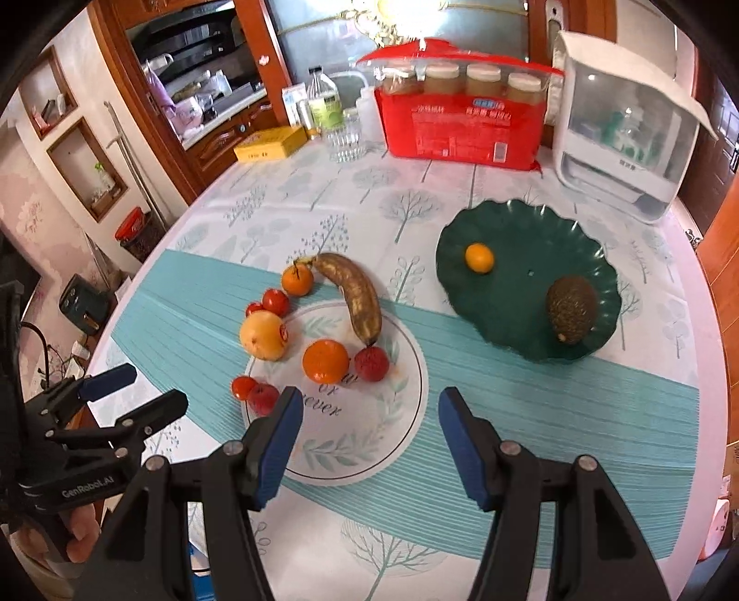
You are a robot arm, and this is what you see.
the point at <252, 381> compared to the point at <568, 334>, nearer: the point at <568, 334>
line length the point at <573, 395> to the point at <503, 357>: 90 millimetres
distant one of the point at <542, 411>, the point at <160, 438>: the point at <160, 438>
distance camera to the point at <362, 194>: 437 millimetres
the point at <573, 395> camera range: 227 millimetres
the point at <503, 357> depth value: 265 millimetres
